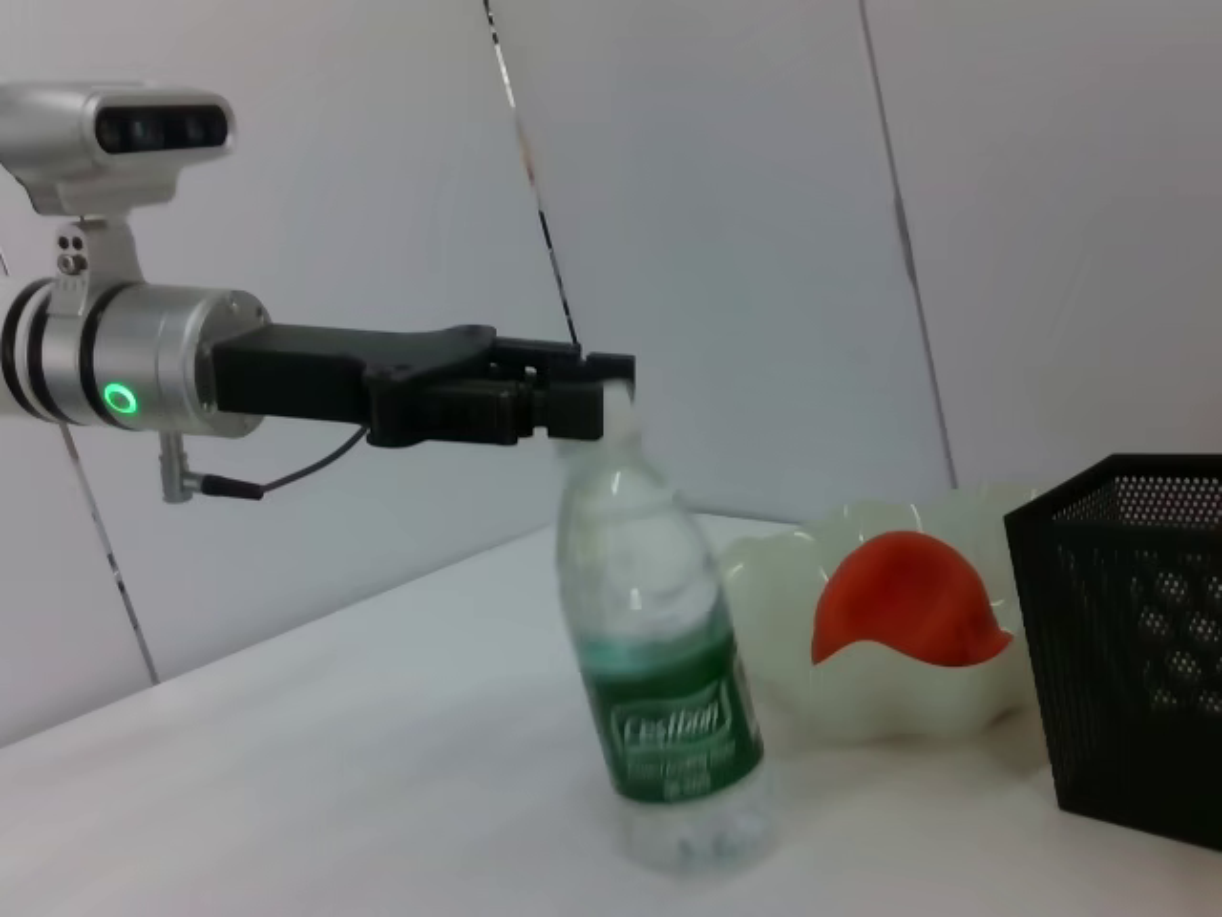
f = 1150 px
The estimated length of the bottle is 158 millimetres.
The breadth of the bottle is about 57 millimetres.
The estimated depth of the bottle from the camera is 400 millimetres.
